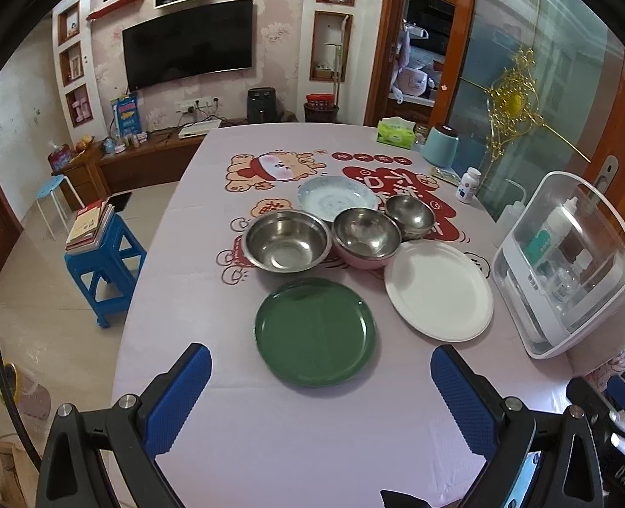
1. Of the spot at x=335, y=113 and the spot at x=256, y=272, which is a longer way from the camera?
spot at x=335, y=113
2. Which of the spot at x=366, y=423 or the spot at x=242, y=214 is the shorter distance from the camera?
spot at x=366, y=423
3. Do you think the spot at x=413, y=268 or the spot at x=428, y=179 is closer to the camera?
spot at x=413, y=268
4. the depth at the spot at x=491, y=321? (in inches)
15.9
